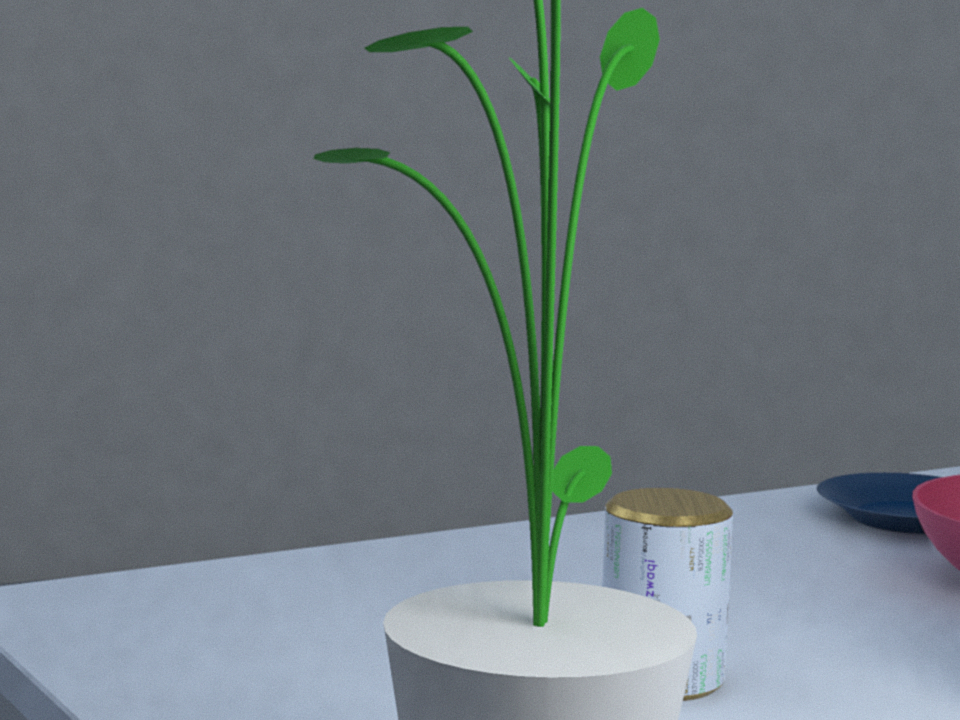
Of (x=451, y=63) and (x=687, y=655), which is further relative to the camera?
(x=451, y=63)

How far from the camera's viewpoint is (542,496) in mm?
934

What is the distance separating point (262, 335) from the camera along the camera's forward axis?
428.8cm

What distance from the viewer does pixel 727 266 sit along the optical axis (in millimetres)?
4688

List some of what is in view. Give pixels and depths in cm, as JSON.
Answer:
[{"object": "plate", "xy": [877, 498], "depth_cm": 168.6}]

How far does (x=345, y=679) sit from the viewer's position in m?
1.249

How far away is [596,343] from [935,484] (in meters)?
3.069

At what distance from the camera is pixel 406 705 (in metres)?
0.927

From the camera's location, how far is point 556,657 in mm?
907

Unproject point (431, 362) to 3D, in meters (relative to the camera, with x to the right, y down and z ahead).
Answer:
(-0.101, 0.005, 4.446)

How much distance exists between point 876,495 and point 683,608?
1.697 feet

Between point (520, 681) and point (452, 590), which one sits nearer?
point (520, 681)

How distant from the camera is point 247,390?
4.296 meters

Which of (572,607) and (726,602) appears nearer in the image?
(572,607)

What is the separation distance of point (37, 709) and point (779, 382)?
3.687 m

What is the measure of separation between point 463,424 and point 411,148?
1.962ft

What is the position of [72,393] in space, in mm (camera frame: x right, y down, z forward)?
(-794, 65, 4154)

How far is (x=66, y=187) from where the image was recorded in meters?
4.076
